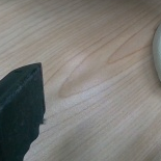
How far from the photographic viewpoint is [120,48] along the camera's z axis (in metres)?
0.156

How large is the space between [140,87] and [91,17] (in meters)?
0.069

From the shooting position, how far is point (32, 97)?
0.088m

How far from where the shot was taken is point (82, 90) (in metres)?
0.138

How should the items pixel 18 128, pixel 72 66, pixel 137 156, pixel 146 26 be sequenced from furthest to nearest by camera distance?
pixel 146 26
pixel 72 66
pixel 137 156
pixel 18 128

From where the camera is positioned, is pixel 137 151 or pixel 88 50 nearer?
pixel 137 151

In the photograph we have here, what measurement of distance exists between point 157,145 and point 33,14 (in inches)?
4.91

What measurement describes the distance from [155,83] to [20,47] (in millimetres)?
91

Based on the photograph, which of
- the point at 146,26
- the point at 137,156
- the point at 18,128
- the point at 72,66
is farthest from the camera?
the point at 146,26

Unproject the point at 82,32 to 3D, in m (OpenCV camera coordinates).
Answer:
(0.002, -0.034, 0.162)

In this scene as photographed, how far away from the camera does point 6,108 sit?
0.071 metres

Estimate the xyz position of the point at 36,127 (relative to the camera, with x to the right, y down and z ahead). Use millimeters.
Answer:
(-17, 18, 92)

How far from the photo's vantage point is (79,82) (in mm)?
140

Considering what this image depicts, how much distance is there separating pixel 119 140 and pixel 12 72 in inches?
2.61

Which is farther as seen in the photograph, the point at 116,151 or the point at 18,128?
the point at 116,151

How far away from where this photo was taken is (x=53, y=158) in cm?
11.7

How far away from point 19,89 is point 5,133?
1.5 cm

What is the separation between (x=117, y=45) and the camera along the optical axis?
15.8 cm

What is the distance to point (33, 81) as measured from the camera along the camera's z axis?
0.089 meters

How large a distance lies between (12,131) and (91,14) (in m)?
0.123

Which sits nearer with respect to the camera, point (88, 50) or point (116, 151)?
point (116, 151)

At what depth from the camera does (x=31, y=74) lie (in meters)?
0.089

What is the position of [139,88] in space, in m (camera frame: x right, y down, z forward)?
(0.038, 0.005, 0.139)
